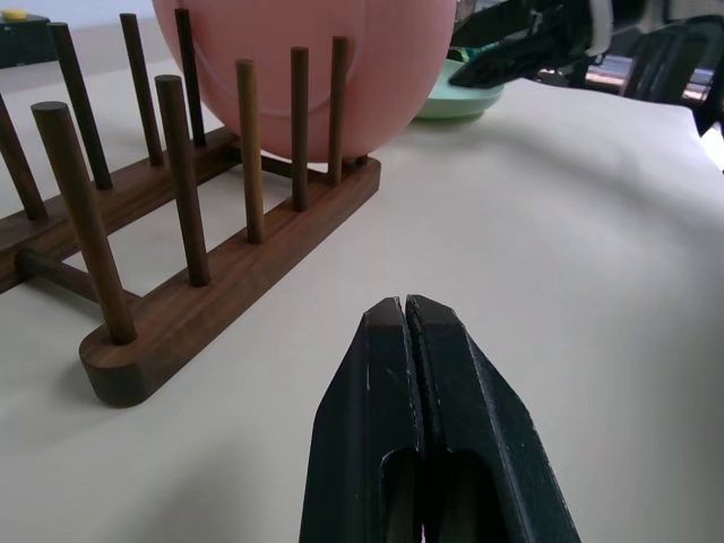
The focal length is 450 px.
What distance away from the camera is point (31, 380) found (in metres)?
0.16

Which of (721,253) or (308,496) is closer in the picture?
(308,496)

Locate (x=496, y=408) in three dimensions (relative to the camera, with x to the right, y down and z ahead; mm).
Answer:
(20, 20, 66)

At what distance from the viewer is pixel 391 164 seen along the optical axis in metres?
0.33

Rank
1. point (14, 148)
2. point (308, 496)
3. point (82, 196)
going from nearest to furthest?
point (308, 496) → point (82, 196) → point (14, 148)

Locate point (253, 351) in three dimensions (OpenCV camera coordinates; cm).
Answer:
(-4.3, 3.1, 17.8)

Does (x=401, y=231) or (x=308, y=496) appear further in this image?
(x=401, y=231)

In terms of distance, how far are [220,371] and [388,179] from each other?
0.630 ft

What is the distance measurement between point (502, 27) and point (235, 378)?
350 millimetres

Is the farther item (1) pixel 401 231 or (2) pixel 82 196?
(1) pixel 401 231

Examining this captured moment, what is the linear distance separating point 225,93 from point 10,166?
12.3 cm

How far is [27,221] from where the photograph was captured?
205 mm

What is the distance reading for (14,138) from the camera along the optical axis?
0.19m

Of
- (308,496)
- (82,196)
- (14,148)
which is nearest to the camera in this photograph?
(308,496)

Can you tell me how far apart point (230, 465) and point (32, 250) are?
5.45 inches

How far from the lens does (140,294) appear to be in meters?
0.20

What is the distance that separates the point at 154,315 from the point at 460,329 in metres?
0.12

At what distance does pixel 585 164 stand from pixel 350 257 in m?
0.25

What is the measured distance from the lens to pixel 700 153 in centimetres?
42.2

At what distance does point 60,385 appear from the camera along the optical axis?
15.6 cm

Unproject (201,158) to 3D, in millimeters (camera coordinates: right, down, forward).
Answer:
(-101, -72, 280)

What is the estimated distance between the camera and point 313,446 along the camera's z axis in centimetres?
6.3

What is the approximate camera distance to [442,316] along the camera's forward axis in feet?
0.28
